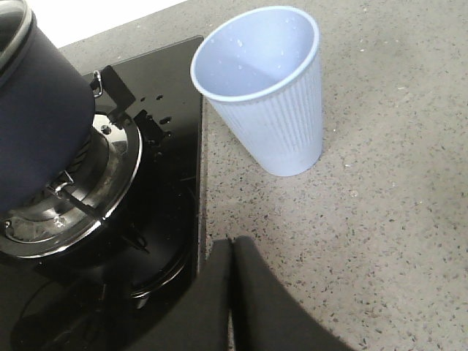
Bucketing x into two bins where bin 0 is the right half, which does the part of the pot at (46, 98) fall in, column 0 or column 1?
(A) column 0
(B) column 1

B

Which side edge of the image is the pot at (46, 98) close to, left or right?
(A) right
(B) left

B

